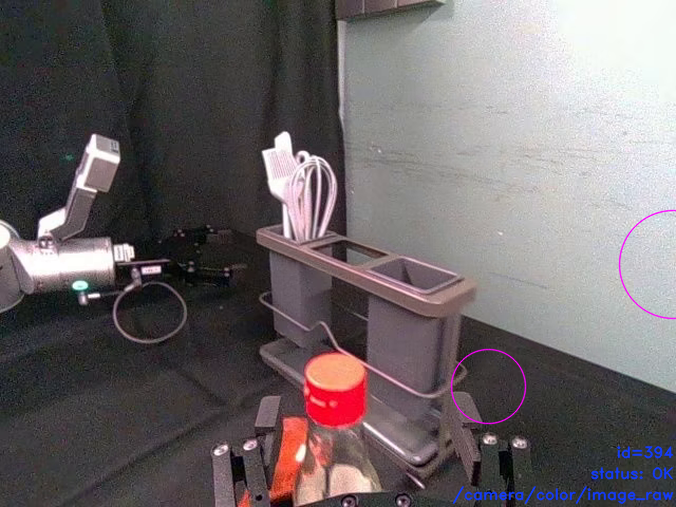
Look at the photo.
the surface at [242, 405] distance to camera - 43.2 cm.
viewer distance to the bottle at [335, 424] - 19.3 cm.
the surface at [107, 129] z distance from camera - 80.3 cm.
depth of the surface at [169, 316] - 59.6 cm.
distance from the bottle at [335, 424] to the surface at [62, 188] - 82.5 cm.
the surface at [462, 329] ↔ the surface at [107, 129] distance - 74.6 cm.
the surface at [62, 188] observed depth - 79.3 cm.
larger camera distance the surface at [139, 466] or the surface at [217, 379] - The surface at [217, 379].
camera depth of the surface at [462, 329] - 57.5 cm.
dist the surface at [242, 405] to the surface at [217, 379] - 5.4 cm.
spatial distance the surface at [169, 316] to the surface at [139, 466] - 26.0 cm.
